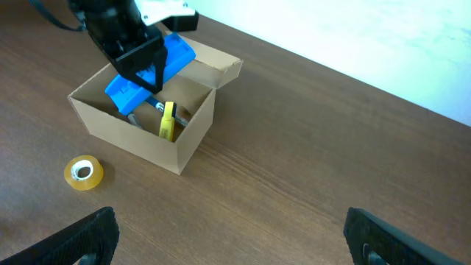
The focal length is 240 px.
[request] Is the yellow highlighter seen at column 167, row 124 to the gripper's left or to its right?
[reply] left
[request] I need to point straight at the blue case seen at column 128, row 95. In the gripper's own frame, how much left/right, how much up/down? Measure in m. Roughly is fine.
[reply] 0.16 metres to the left, 0.03 metres down
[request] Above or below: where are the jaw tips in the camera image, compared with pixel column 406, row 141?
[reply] below
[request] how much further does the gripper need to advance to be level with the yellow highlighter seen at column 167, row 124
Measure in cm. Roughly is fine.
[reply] 34 centimetres
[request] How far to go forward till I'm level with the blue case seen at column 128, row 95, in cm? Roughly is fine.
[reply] 28 centimetres
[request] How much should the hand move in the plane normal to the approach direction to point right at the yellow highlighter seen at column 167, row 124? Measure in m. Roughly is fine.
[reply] 0.13 metres to the left, 0.10 metres down
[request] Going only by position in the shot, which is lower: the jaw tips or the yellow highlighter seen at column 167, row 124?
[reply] the jaw tips
